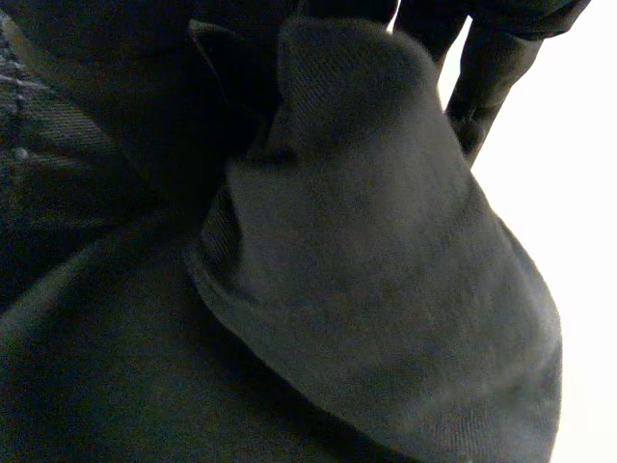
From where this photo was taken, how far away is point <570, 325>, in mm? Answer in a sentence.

Point <570, 325> has a depth from the camera of 470 mm.

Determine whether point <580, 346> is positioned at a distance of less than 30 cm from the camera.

no

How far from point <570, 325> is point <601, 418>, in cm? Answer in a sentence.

The distance of point <601, 418> from point <570, 325> is about 10.5 cm.

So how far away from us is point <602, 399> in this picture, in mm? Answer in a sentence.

The distance between the lens and point <602, 399> is 445 mm.

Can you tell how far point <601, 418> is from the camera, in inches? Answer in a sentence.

Relative to the camera, point <601, 418> sits at a depth of 17.3 in.

